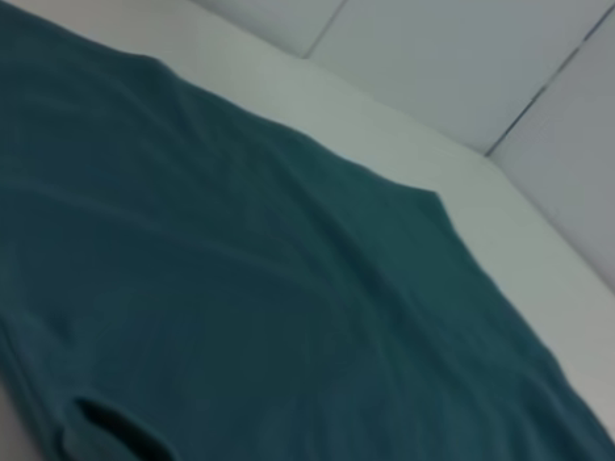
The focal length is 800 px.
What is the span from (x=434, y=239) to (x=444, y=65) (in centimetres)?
45.7

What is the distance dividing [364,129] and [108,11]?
344mm

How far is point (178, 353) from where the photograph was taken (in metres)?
0.379

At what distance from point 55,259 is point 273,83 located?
521 millimetres

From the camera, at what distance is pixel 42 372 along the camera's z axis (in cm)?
31.2

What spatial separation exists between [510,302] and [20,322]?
0.496 m

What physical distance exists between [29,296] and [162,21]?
0.500m

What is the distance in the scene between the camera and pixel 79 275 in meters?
0.380

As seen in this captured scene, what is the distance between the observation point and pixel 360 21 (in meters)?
1.035

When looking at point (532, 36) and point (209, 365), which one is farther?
point (532, 36)

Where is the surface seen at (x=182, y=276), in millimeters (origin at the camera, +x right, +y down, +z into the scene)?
(-68, 25, 434)

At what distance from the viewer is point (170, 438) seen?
13.06 inches

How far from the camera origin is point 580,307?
0.897 m

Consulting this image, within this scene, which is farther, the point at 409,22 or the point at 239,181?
the point at 409,22

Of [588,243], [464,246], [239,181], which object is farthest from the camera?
[588,243]

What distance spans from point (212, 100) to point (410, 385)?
0.310m

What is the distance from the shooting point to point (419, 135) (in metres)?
1.097

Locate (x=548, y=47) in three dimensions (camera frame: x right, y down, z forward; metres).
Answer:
(0.351, -0.267, 1.177)

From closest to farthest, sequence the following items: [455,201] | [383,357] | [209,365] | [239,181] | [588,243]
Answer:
[209,365] → [383,357] → [239,181] → [455,201] → [588,243]

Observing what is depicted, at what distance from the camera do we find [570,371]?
2.330 ft

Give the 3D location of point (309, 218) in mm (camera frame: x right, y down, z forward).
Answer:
(2, -9, 607)

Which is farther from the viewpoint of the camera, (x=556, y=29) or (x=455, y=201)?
(x=556, y=29)

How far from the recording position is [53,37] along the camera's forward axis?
578 millimetres
